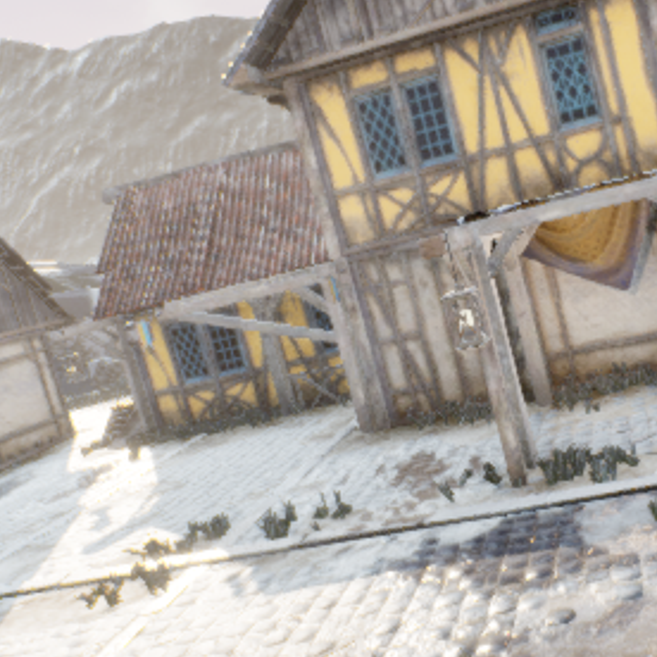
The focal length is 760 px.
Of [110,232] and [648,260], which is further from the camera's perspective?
[110,232]

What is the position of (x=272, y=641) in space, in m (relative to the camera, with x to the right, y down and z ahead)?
(-0.41, 2.65, 6.79)

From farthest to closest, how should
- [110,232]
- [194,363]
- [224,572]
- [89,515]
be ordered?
[110,232]
[194,363]
[89,515]
[224,572]

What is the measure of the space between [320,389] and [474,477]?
24.2ft

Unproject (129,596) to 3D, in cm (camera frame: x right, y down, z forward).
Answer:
(-204, 289, 897)

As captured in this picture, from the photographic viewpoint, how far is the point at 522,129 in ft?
36.7

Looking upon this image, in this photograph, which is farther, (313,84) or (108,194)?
(108,194)

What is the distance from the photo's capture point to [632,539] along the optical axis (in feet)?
20.9

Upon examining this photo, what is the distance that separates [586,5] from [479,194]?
10.4ft

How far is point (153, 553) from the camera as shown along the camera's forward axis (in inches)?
387

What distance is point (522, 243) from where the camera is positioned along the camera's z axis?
11.1m

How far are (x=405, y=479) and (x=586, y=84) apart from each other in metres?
6.31

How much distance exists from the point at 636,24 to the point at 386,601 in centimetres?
863

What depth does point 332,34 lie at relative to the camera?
463 inches

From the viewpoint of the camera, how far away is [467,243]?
7873 millimetres

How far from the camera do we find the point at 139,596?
8868 millimetres

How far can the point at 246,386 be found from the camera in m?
17.2

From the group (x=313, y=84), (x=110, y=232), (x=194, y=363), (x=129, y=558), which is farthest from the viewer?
(x=110, y=232)

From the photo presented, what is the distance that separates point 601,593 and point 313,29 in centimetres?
935

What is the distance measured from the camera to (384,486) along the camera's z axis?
9969 millimetres

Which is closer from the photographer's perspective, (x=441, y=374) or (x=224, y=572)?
(x=224, y=572)

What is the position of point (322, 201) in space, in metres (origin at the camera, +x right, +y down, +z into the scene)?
(0.00, -2.09, 12.58)

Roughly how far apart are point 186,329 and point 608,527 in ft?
40.0
